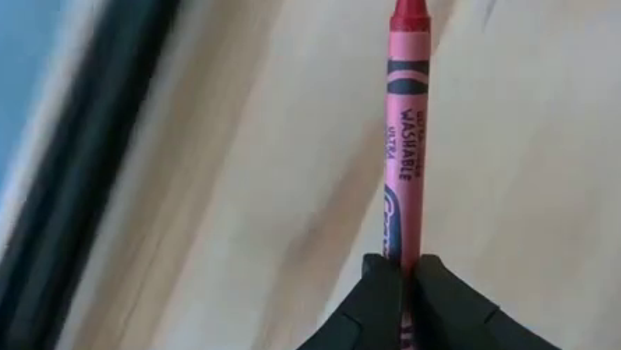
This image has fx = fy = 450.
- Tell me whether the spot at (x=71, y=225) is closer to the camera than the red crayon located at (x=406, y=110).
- no
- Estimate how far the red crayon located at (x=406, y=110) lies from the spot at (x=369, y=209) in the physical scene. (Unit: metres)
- approx 0.084 metres
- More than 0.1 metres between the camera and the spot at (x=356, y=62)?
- yes
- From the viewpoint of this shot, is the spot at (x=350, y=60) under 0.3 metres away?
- yes
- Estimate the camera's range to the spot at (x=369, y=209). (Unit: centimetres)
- Around 16.7 centimetres.
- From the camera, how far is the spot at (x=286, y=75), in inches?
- Looks like 6.9 inches.
